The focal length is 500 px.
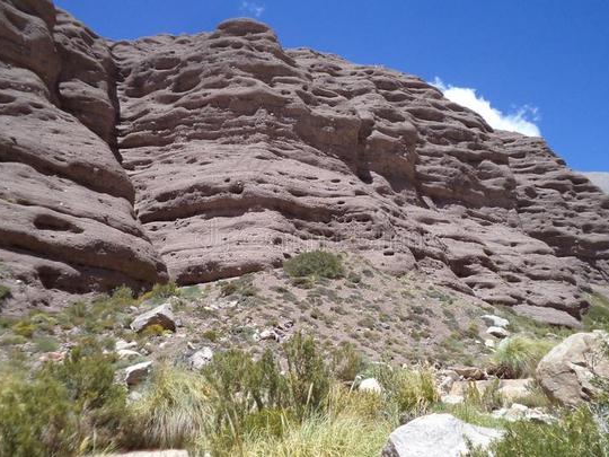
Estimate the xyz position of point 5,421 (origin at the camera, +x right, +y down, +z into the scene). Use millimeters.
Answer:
(-3044, 1962, 5216)

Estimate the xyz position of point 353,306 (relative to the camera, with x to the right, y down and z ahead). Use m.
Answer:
(2.00, 3.16, 20.38)

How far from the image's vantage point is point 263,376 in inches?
280

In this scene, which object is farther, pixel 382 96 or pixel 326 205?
pixel 382 96

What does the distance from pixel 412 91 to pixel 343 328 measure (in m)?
38.7

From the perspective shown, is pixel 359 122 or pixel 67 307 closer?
pixel 67 307

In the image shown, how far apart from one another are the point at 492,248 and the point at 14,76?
32385mm

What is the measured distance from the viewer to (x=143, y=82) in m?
37.5

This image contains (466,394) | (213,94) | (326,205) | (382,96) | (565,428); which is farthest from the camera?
(382,96)

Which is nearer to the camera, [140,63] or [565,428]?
[565,428]

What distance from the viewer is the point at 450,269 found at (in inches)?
1209

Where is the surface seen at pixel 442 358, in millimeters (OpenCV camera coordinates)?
(4907, 4602, 17697)

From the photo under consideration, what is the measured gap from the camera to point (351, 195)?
29.6m

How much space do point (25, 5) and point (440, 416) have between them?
33668 mm

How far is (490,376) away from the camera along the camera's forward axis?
41.7ft

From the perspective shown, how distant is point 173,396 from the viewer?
7.51 metres

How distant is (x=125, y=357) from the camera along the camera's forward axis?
42.3 feet

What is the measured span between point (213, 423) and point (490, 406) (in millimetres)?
5057

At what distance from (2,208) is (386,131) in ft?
91.9

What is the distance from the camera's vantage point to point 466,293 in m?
28.4

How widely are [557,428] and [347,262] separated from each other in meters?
20.5

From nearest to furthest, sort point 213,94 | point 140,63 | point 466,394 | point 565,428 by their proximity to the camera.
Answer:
point 565,428 < point 466,394 < point 213,94 < point 140,63

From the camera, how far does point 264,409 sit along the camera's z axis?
6641mm
